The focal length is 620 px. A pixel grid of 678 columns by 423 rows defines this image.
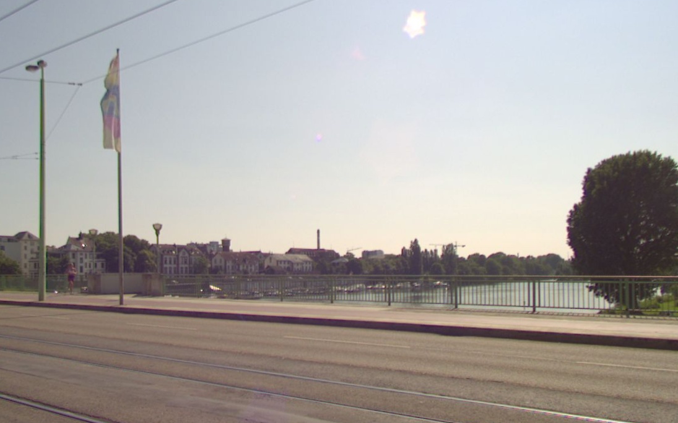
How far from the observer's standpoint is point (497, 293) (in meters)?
19.8

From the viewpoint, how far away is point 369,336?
14294 millimetres

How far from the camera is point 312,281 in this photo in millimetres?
23762

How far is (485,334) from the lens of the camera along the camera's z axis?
47.9 feet

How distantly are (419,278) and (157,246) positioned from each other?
45.4 ft

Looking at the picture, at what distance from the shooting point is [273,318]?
18034 mm

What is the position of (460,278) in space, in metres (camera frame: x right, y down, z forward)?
(3.85, 2.14, 20.56)

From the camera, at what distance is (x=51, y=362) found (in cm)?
884

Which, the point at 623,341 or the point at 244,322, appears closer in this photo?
the point at 623,341

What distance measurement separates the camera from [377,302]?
73.1 feet

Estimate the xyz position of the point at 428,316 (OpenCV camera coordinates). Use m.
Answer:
(2.52, 2.96, 18.08)

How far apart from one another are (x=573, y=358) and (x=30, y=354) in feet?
29.8

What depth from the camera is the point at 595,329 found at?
14.2 m

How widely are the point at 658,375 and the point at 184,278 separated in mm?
22023

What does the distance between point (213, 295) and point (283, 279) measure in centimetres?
414

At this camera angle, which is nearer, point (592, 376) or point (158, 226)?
point (592, 376)

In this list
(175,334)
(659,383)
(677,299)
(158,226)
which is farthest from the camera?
(158,226)

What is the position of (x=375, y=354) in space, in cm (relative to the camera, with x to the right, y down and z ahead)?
(62, 245, 1084)

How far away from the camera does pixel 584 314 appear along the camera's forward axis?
723 inches

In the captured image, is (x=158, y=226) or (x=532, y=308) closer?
(x=532, y=308)

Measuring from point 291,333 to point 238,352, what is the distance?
503 cm

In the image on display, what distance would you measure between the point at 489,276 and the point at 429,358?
10201 mm

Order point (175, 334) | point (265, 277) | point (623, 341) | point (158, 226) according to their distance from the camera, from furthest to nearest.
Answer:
point (158, 226) > point (265, 277) > point (175, 334) > point (623, 341)
